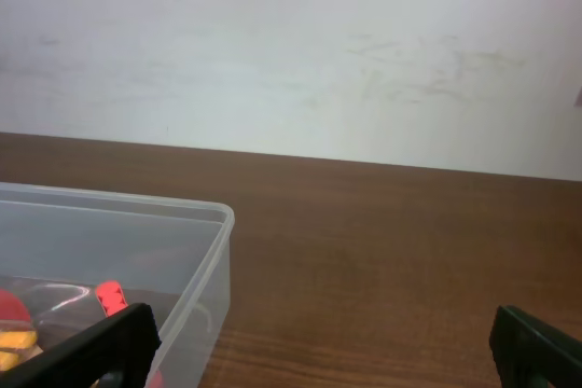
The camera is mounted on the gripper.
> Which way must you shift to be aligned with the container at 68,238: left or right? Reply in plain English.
To line up with the container at 68,238, the gripper must shift left.
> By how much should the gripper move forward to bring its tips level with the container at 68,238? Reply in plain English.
In the gripper's forward direction, the gap from the tips to the container at 68,238 measures 0.193 m.
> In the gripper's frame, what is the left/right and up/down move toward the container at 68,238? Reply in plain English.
The sideways and vertical offset from the gripper's axis to the container at 68,238 is 0.228 m left and 0.096 m down.
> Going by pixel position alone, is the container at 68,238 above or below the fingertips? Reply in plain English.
The container at 68,238 appears above the fingertips in the shot.
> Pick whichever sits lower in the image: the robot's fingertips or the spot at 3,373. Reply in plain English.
The spot at 3,373 is lower in the image.
